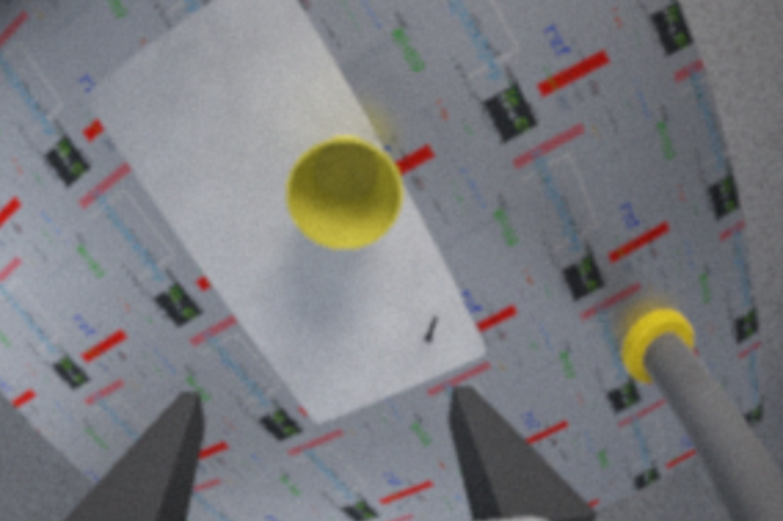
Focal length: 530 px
Input: which way to nudge the arm for the cup, left or right
Output: Right.
Input: Self-check: in my camera frame, up or down to aim at the surface at (533, 92)?
Output: Up.
Input: Do you know how far the fingertips are from the surface at (743, 456) in cm?
Output: Approx. 38.0 cm.
Input: Must the jaws be moved left so they line up with the surface at (533, 92)?
Output: Nope.
Input: how far is the cup in front of gripper along the direction its pointing
I need it in cm.
Output: Approx. 31.6 cm.
